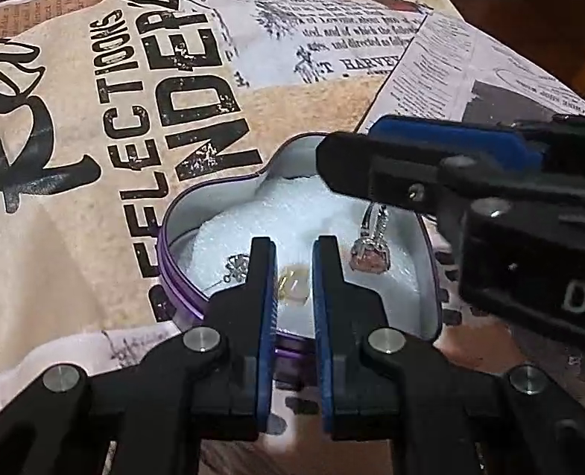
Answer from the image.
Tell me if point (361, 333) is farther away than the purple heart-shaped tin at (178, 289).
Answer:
no
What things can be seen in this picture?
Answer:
Black gripper fingers, an open tin with white padding, small jewelry pieces, printed fabric
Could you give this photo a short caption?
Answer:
Black gripper fingers reach toward an open tin holding small pieces of jewelry on a text-printed cloth.
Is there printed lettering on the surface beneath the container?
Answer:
Yes, large dark letters.
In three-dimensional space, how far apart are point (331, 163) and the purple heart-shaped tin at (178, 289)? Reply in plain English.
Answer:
A string stretched from point (331, 163) to the purple heart-shaped tin at (178, 289) would measure 6.2cm.
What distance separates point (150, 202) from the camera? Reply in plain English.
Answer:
The scene depth at point (150, 202) is 18.7cm.
